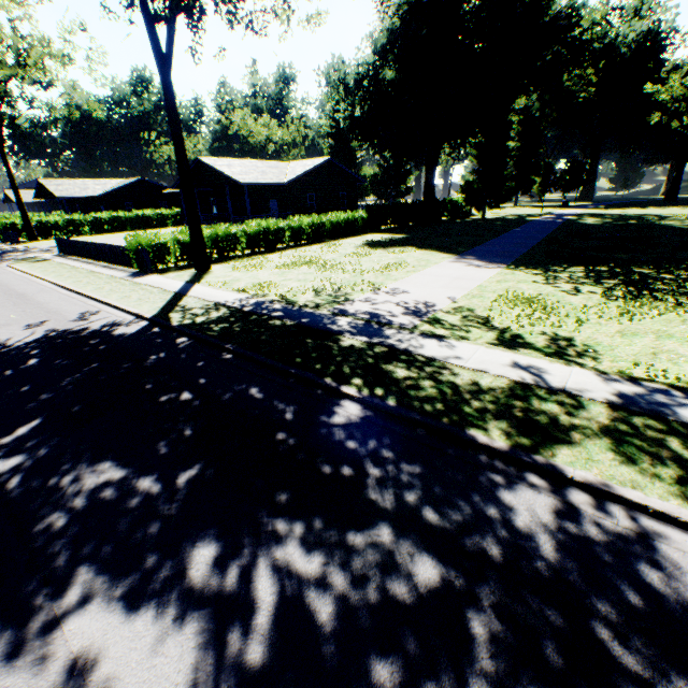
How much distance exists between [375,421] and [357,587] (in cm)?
260

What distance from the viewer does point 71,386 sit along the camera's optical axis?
7051 mm

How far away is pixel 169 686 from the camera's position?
103 inches

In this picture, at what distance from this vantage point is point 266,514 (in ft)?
13.2

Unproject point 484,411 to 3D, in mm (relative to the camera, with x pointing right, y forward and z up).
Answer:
(2260, 5543, -1083)

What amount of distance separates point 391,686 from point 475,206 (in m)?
45.0

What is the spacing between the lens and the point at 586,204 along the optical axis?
6031cm

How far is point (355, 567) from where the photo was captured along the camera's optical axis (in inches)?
134

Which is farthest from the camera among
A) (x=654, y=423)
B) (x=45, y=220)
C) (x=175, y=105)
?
(x=45, y=220)

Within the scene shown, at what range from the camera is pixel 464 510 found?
13.1 feet

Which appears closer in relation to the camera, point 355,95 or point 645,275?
point 645,275

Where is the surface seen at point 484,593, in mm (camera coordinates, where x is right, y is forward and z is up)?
(1282, 3145, -2285)

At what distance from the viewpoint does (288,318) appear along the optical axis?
10133 mm

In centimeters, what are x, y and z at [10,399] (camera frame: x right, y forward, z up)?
(-647, 667, -107)

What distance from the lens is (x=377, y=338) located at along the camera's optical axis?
8516mm

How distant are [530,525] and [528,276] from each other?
41.4ft

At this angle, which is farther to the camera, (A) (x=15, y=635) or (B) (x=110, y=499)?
(B) (x=110, y=499)

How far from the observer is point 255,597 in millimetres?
3191

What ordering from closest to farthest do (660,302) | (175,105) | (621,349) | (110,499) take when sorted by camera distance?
(110,499) → (621,349) → (660,302) → (175,105)

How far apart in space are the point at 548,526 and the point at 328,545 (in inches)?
94.7

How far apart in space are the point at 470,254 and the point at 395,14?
19332 millimetres

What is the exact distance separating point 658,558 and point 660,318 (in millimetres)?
8424
